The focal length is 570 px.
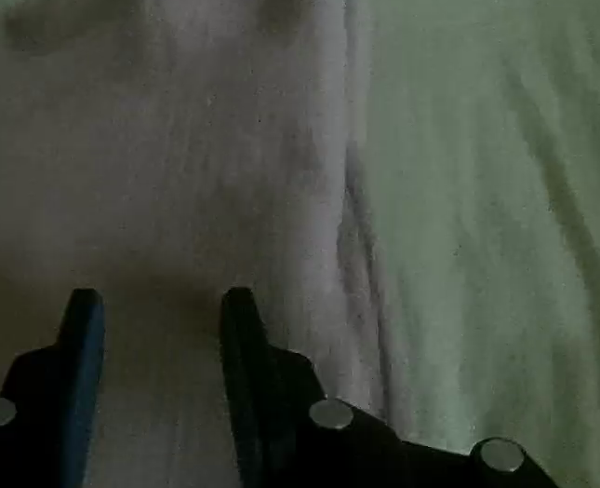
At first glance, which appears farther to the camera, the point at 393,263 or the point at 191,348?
the point at 393,263

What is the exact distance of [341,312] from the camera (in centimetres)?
14.3

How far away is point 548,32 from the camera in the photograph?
20.9cm

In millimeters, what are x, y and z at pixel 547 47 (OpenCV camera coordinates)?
(103, -72, 207)

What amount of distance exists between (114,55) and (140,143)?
5.0 cm

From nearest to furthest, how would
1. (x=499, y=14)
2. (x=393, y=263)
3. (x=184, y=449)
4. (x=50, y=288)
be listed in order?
(x=184, y=449)
(x=50, y=288)
(x=393, y=263)
(x=499, y=14)

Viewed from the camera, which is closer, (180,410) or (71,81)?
(180,410)

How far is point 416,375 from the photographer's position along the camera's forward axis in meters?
0.172

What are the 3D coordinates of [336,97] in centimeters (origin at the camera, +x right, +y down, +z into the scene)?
(1.2, -4.4, 17.1)

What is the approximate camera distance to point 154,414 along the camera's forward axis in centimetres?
13.7

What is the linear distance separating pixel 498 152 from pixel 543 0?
0.077 m

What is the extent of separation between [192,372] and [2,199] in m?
0.097

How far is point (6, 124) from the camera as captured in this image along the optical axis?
20.1 centimetres

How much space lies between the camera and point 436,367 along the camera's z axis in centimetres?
17.3

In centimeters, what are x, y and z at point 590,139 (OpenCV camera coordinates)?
(10.6, -3.2, 18.6)

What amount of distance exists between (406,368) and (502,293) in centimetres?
3.8

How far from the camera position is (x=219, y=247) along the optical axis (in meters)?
0.150

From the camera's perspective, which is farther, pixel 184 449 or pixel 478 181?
pixel 478 181

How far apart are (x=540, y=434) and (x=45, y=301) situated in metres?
0.151

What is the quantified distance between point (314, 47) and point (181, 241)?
2.98 inches

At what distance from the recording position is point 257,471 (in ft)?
0.273

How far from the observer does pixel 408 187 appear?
20.2cm

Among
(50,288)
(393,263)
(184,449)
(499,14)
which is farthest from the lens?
(499,14)
